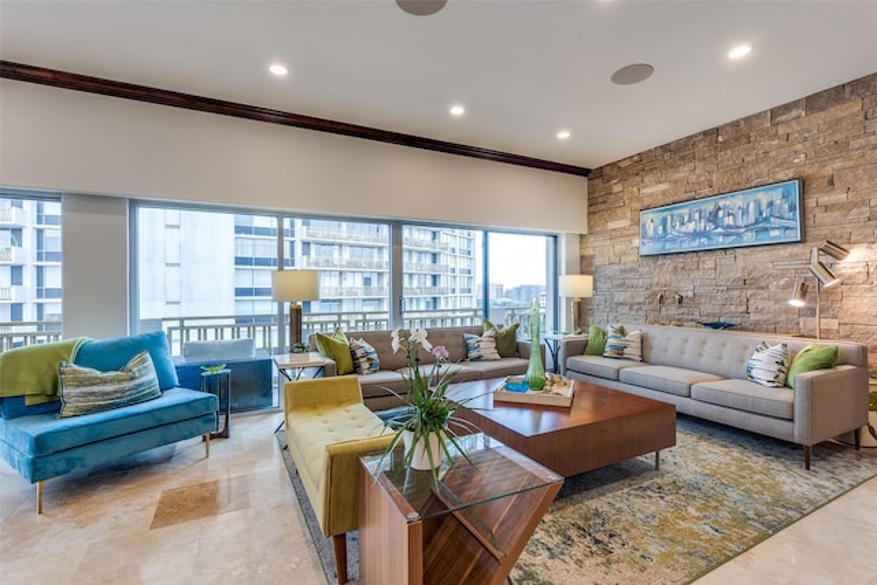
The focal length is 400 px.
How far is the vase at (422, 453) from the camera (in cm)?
154.0
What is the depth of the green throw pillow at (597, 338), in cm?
463.3
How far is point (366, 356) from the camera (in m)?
3.762
